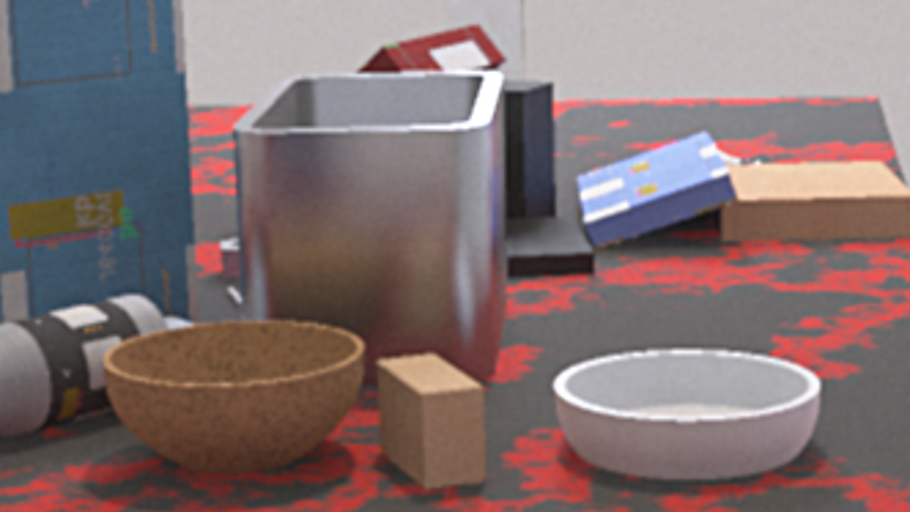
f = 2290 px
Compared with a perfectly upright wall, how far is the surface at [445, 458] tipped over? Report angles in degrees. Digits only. 0
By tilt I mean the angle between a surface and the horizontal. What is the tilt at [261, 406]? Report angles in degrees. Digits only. 81
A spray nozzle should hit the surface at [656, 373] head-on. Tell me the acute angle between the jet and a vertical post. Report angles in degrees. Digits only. 83
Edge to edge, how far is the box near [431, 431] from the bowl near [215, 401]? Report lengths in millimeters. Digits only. 5
